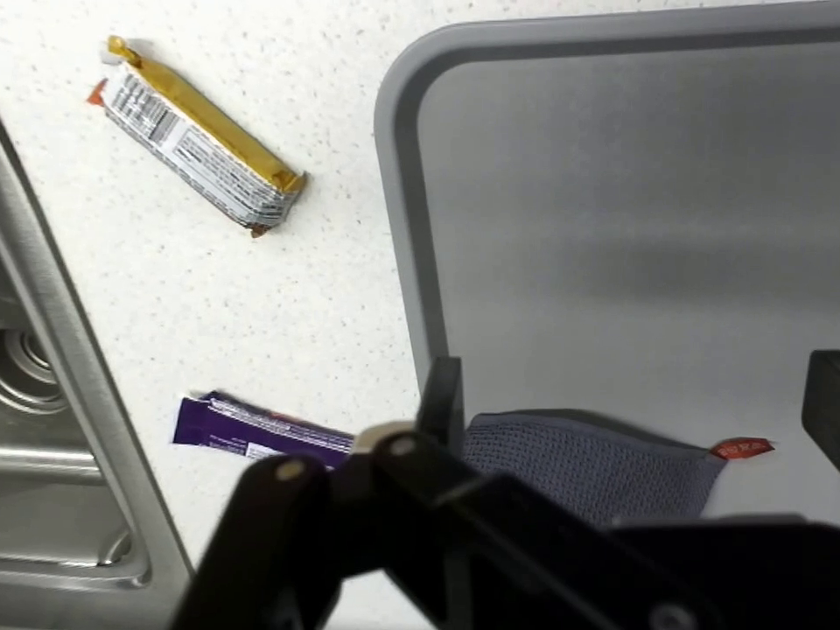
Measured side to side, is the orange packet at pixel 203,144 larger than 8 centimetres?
No.
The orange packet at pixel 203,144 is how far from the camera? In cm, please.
Approx. 35 centimetres.
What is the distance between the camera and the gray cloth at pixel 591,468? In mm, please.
Approx. 420 millimetres.
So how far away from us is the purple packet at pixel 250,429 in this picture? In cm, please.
Approx. 46 centimetres.
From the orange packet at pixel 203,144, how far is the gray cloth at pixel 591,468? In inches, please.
Approx. 12 inches.
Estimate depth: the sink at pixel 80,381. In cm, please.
Approx. 47 centimetres.
